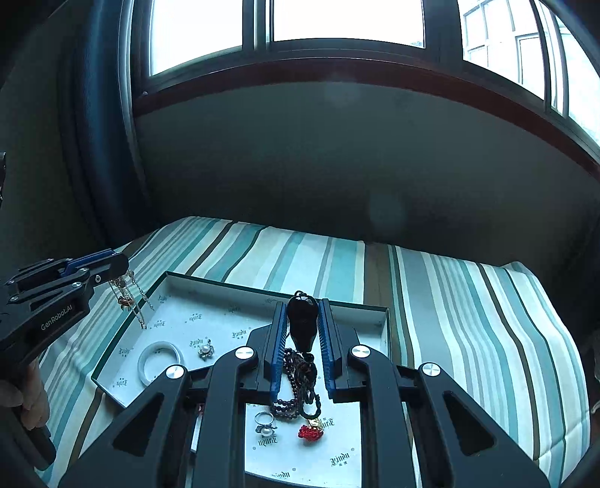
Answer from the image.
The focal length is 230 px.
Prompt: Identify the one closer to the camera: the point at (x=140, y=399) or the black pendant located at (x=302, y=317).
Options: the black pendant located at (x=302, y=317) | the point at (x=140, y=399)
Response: the point at (x=140, y=399)

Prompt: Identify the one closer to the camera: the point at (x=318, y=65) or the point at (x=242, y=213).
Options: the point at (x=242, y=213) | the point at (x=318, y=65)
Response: the point at (x=318, y=65)

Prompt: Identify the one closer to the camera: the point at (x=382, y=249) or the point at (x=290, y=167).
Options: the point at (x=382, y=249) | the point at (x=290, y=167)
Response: the point at (x=382, y=249)

